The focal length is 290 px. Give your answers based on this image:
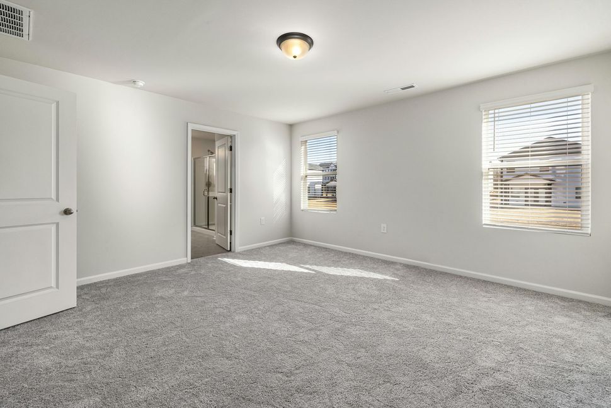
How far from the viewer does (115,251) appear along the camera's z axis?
11.7ft

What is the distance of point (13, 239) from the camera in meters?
2.35

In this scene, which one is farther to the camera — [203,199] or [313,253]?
[203,199]

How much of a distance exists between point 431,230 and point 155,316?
3406 mm

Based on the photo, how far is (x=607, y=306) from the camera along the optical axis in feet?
8.98

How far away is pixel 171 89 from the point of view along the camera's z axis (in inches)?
147

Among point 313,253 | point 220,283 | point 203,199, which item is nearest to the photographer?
point 220,283

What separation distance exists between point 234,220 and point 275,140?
174 centimetres

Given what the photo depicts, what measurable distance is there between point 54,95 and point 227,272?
2530 mm

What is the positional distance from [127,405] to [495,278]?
12.1 feet

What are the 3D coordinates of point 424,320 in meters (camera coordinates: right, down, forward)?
(1.01, 0.98, 2.45)

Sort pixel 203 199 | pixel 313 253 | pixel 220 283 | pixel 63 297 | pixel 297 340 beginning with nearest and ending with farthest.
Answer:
pixel 297 340 < pixel 63 297 < pixel 220 283 < pixel 313 253 < pixel 203 199

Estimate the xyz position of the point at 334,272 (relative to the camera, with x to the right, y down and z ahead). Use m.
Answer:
(0.39, 0.90, 3.80)

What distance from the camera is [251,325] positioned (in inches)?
92.4

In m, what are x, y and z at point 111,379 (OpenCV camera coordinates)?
(-1.12, 1.02, 1.68)

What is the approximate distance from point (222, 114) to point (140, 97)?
123 centimetres

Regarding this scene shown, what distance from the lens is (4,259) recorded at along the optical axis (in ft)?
7.55

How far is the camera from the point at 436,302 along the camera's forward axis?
111 inches

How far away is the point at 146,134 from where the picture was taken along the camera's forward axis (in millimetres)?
3828

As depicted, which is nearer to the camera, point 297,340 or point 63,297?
point 297,340

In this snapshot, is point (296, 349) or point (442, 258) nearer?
point (296, 349)

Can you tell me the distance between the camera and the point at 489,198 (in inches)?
137

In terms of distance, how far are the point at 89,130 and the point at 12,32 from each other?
1.16m
